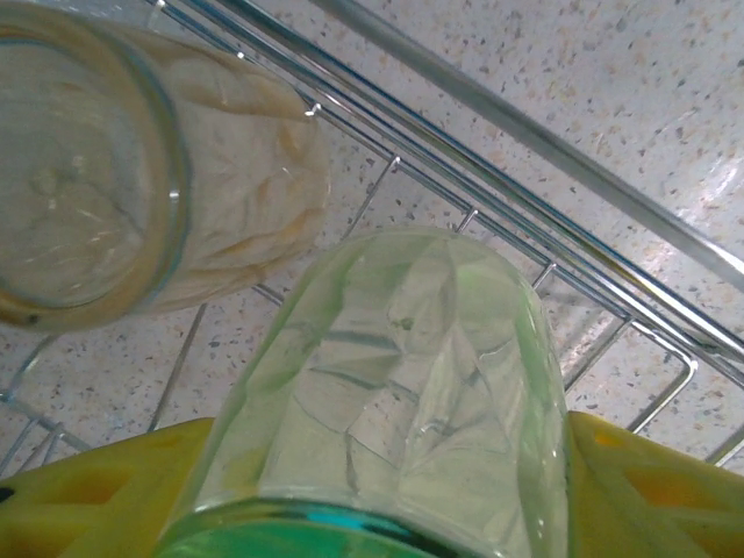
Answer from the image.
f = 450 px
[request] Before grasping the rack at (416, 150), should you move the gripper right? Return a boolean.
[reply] true
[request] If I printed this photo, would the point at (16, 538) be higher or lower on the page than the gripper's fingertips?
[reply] In the photo, the point at (16, 538) appears lower than the gripper's fingertips.
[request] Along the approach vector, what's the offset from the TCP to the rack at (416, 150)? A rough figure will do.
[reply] Looking down the gripper's axis, the fingertips are behind the rack at (416, 150) by 10 cm.
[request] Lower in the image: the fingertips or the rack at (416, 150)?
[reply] In the image, the fingertips appear lower than the rack at (416, 150).
